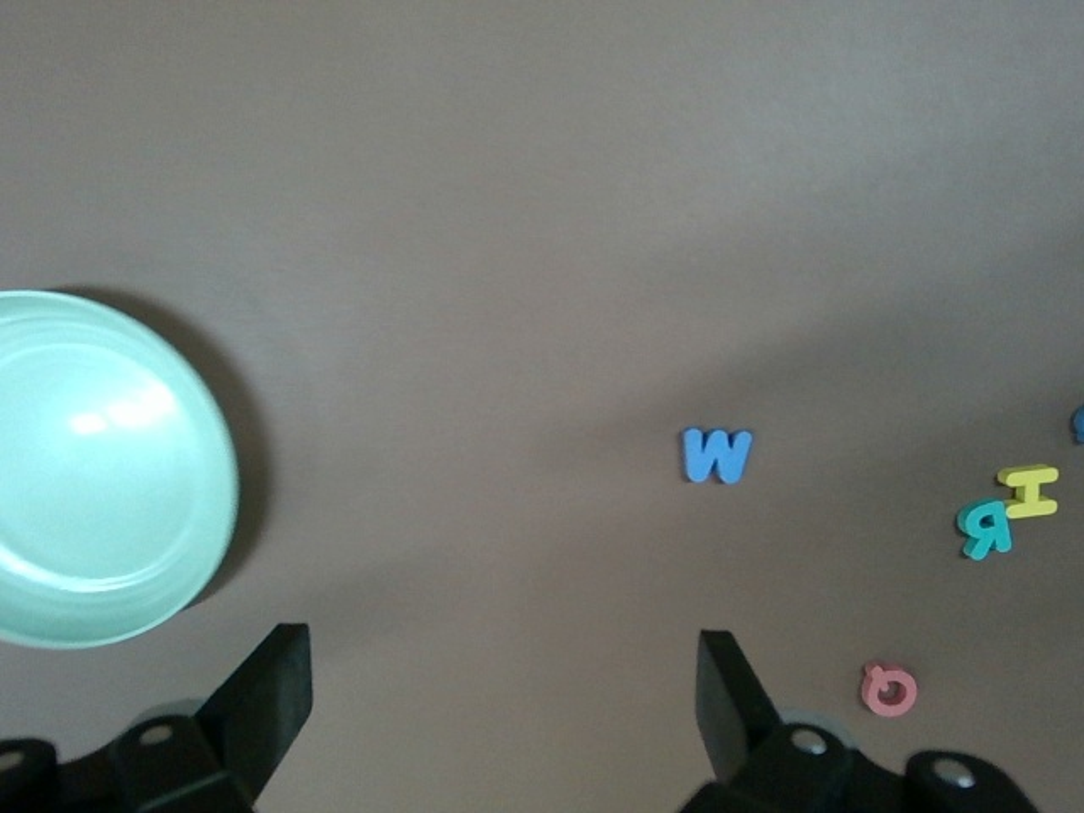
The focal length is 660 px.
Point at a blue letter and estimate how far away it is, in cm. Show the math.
Pixel: (724, 453)
Edge pixels: (684, 455), (746, 457)
Span in the image = √((746 - 684)² + (457 - 455)²) = 62 px
Real span ≈ 3.7 cm
Depth = focal length × real span / span in the image = 660 × 3.7 / 62 = 39.4 cm
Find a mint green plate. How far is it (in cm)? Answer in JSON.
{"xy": [119, 464], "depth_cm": 37.1}
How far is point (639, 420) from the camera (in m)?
0.38
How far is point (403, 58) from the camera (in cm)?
34.6
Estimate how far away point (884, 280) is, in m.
0.38
